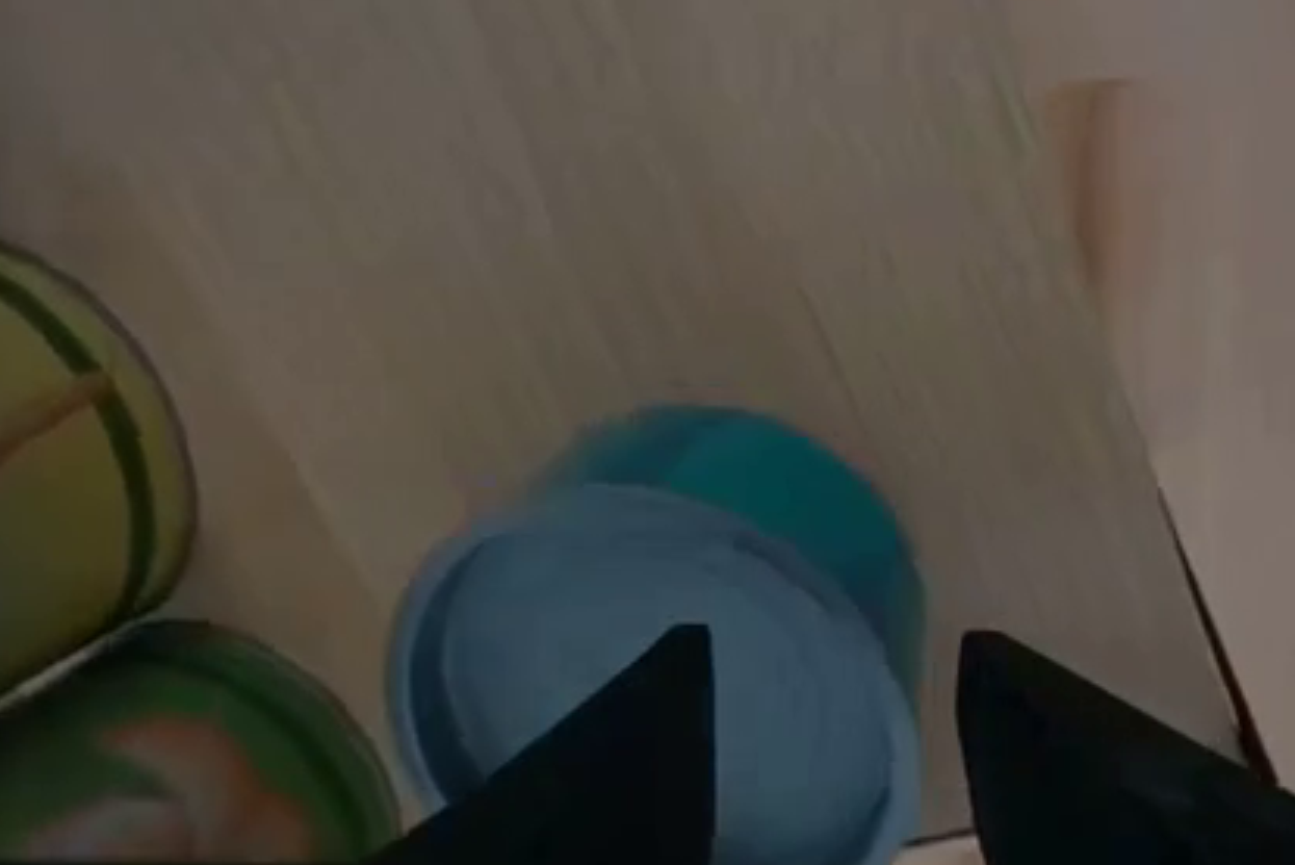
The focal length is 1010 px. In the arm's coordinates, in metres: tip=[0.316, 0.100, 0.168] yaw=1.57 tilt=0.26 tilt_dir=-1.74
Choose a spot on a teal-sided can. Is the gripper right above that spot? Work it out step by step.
Teal-sided can: at (803, 688)
Spot straight below the gripper: (866, 666)
Error right in the picture ~ -0.009 m
Error up in the picture ~ -0.007 m
Picture right, in the arm's axes = (cos(yaw), sin(yaw)) = (cos(1.57), sin(1.57)) = (0.001, 1.000)
Picture up, in the arm's axes = (-sin(yaw), cos(yaw)) = (-1.000, 0.001)
Move = error right * picture right + error up * picture up = -0.009 * (0.001, 1.000) + (-0.007) * (-1.000, 0.001) = (0.007, -0.009) m
New position = tip + move = (0.316, 0.100) + (0.007, -0.009) = (0.323, 0.091) m
Length of the move = sqrt(0.007**2 + (-0.009)**2) = 0.011 m
Lined up (within 0.02 m)? 0.011 < 0.02, so yes
